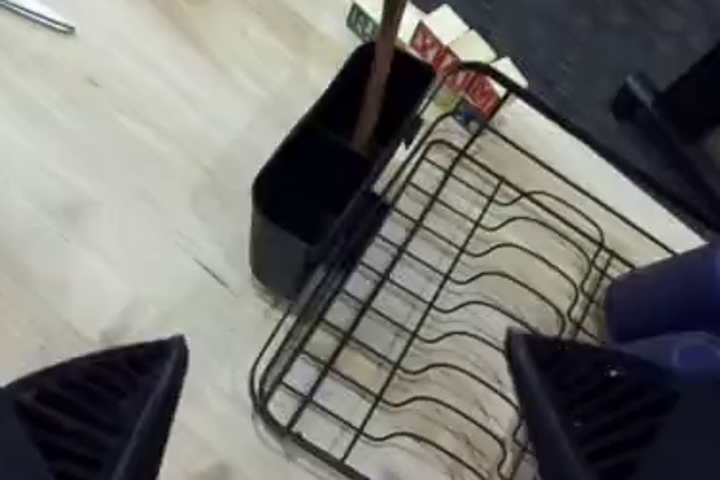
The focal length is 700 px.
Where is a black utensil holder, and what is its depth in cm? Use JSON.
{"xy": [313, 206], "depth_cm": 51.4}
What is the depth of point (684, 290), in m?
0.476
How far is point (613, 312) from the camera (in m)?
0.538
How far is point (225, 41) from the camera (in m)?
0.570
